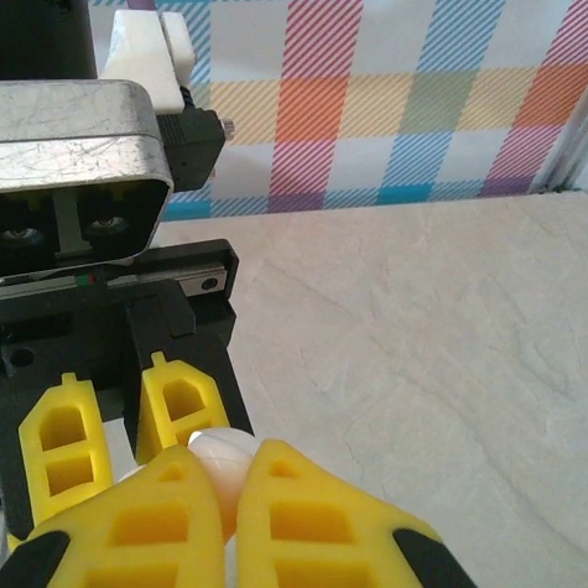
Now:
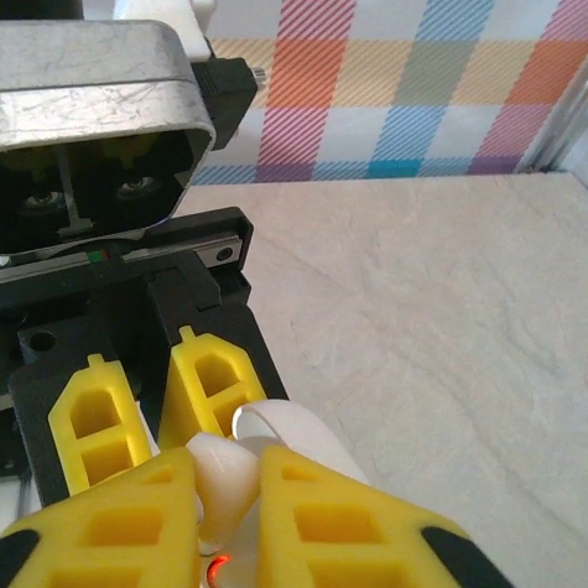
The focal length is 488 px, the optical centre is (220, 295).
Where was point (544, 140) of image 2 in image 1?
[555, 160]
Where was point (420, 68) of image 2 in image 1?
[423, 98]
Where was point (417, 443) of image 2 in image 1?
[426, 468]
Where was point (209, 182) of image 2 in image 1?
[223, 214]
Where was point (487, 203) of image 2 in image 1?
[497, 225]
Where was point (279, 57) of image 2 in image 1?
[284, 95]
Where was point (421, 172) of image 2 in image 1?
[431, 197]
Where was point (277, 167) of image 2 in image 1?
[289, 197]
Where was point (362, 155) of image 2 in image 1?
[371, 182]
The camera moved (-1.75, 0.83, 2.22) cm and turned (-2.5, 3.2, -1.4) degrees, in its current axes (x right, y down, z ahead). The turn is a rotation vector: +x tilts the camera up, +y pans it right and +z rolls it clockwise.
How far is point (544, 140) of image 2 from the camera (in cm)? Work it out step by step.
In image 1: (555, 160)
Lens distortion: small
Corrected for the turn = (555, 160) rotated by (2.5, -3.2, 1.4) degrees = (523, 150)
Disparity in x = 523 - 544 = -21 px
Pixels from centre = 523 - 220 = 303 px
Depth = (focal length × move right - pixels from centre × move ahead) / disparity = (488 × (-1.75) - 303 × 2.22) / (-21) = (-854 - 672.66) / (-21) = -1526.66 / (-21) = 72.7 cm
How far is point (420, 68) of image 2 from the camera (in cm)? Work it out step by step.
In image 1: (423, 98)
Lens distortion: small
Corrected for the turn = (423, 98) rotated by (2.5, -3.2, 1.4) degrees = (400, 82)
Disparity in x = 400 - 420 = -20 px
Pixels from centre = 400 - 220 = 180 px
Depth = (focal length × move right - pixels from centre × move ahead) / disparity = (488 × (-1.75) - 180 × 2.22) / (-20) = (-854 - 399.6) / (-20) = -1253.6 / (-20) = 62.7 cm
